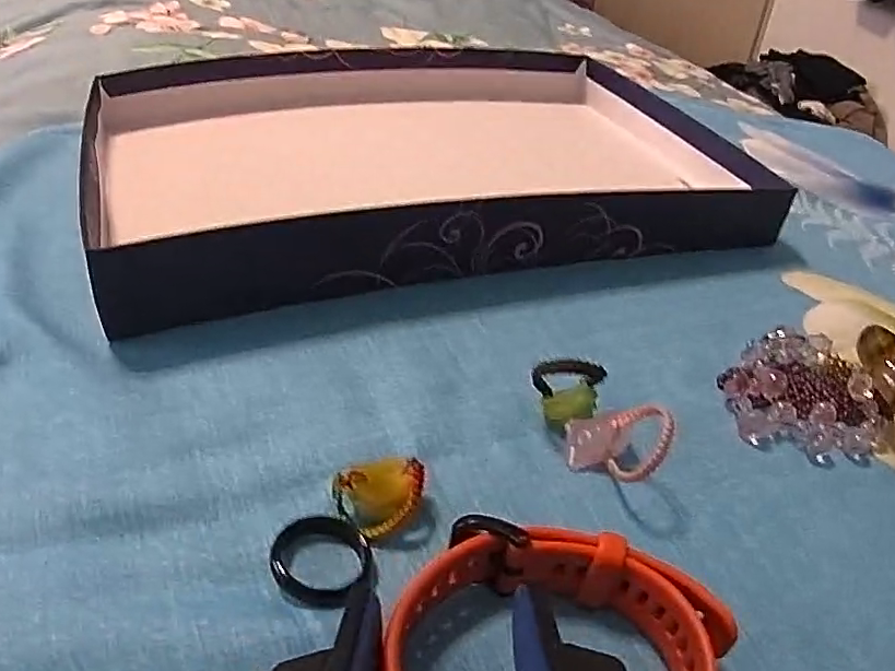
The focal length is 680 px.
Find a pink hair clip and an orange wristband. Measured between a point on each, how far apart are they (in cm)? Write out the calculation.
Pink hair clip: pixel (597, 442), depth ≈ 17.6 cm
Orange wristband: pixel (597, 569), depth ≈ 13.7 cm
Gap in the image plane ≈ 2.8 cm
Depth gap = 17.6 − 13.7 = 3.9 cm
Total distance = √(gap in the image plane² + depth gap²) = √(2.8² + 3.9²) = 4.8 cm
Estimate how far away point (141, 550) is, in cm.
13.9
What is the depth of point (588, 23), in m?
1.020
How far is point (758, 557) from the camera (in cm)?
16.2
